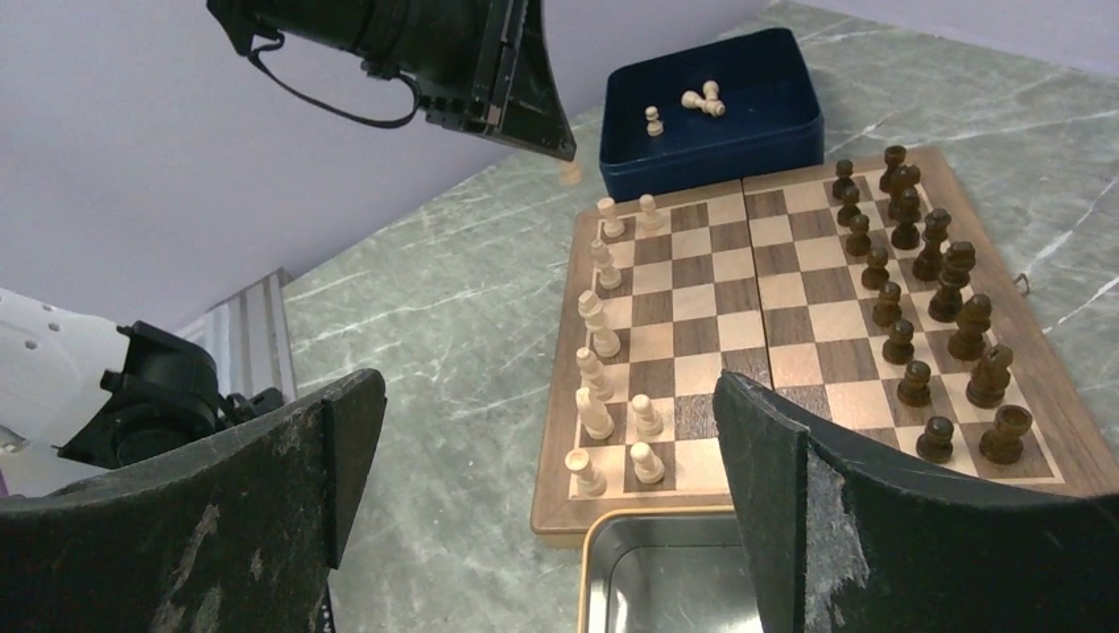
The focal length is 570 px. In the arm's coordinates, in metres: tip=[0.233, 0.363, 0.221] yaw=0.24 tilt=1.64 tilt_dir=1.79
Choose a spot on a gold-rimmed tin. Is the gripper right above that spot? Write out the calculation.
Gold-rimmed tin: pixel (673, 580)
Spot straight below the gripper: (680, 625)
Error right in the image ~ -0.001 m
Error up in the image ~ 0.022 m
Image right, in the arm's axes = (cos(yaw), sin(yaw)) = (cos(0.24), sin(0.24)) = (0.971, 0.238)
Image up, in the arm's axes = (-sin(yaw), cos(yaw)) = (-0.238, 0.971)
Move = error right * image right + error up * image up = -0.001 * (0.971, 0.238) + 0.022 * (-0.238, 0.971) = (-0.006, 0.021) m
Goal = tip + move = (0.233, 0.363) + (-0.006, 0.021) = (0.227, 0.384) m
Distance to move = sqrt((-0.006)**2 + 0.021**2) = 0.022 m
Lined up (within 0.02 m)? 0.022 >= 0.02, so no
